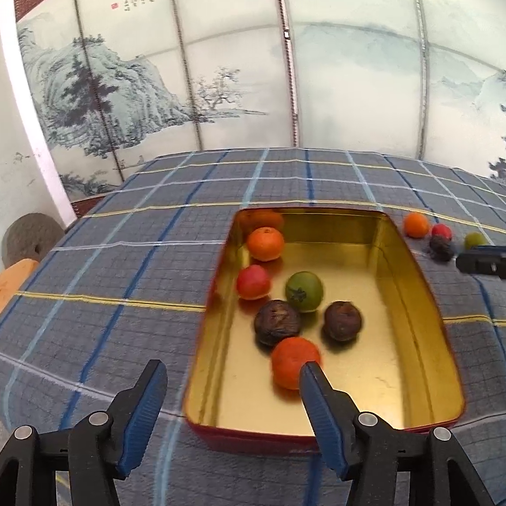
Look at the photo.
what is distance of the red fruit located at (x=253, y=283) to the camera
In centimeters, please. About 24.2 centimeters
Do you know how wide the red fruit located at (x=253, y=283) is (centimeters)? About 3.3 centimeters
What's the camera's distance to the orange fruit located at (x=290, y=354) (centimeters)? About 17.9 centimeters
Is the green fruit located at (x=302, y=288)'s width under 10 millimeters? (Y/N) N
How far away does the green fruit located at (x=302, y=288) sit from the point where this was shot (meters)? About 0.221 meters
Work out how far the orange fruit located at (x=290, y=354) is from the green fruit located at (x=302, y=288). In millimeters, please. About 64 millimeters
